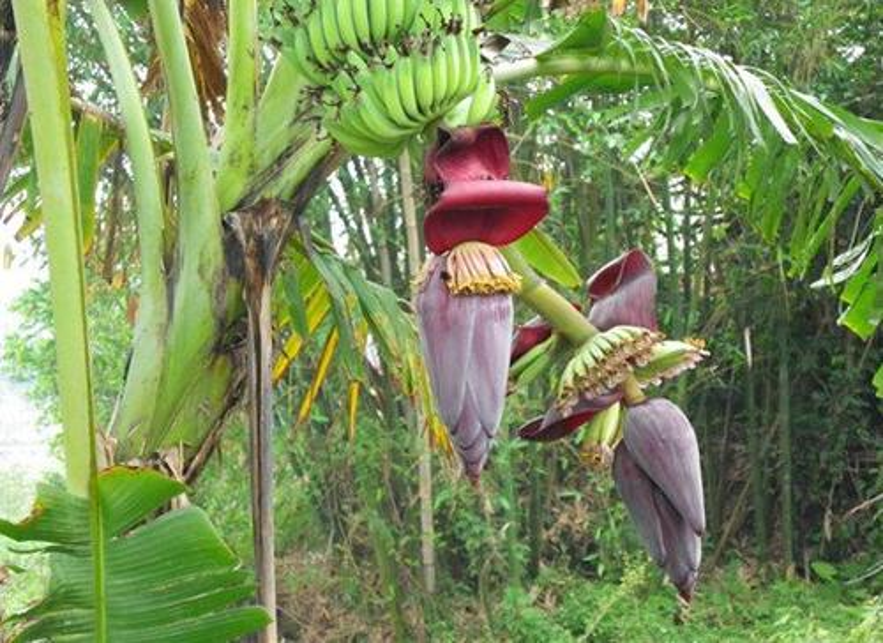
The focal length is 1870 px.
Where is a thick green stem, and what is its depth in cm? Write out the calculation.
Location: (560, 313)
Edges: (502, 249), (641, 401)
Apparent size = sqrt((641 - 502)**2 + (401 - 249)**2) = 206 px
True size ~ 26.5 cm
Depth = focal length * true size / apparent size = 1870 * 26.5 / 206 = 240.6 cm
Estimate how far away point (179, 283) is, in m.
2.471
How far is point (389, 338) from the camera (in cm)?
304.9
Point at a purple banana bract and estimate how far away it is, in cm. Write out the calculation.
Location: (465, 361)
Edges: (444, 257), (479, 474)
Apparent size = sqrt((479 - 444)**2 + (474 - 257)**2) = 220 px
True size ~ 25.2 cm
Depth = focal length * true size / apparent size = 1870 * 25.2 / 220 = 214.2 cm
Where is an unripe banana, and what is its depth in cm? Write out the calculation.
Location: (438, 78)
Edges: (437, 113), (442, 41)
Apparent size = sqrt((442 - 437)**2 + (113 - 41)**2) = 72 px
True size ~ 8.4 cm
Depth = focal length * true size / apparent size = 1870 * 8.4 / 72 = 218.2 cm
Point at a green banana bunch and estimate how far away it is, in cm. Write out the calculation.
Location: (405, 96)
Edges: (336, 138), (477, 48)
Apparent size = sqrt((477 - 336)**2 + (138 - 48)**2) = 167 px
True size ~ 19.7 cm
Depth = focal length * true size / apparent size = 1870 * 19.7 / 167 = 220.6 cm
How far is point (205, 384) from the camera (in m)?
2.503
